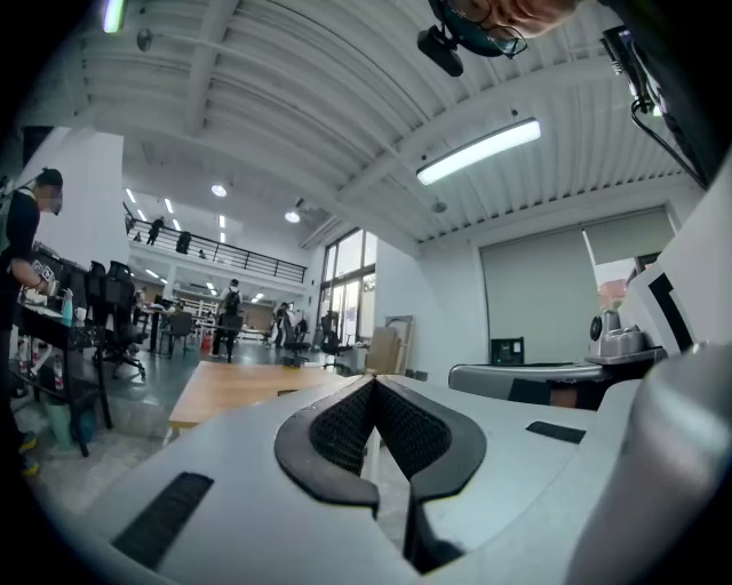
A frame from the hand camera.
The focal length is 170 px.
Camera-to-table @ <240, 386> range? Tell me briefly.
75 cm.
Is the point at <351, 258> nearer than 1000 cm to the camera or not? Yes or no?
yes
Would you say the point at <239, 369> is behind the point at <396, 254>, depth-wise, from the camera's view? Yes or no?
no
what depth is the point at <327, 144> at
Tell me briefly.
146 cm or so.
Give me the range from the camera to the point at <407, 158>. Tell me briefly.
Somewhere near 143 cm.
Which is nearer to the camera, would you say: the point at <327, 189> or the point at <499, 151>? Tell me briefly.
Closer: the point at <499, 151>
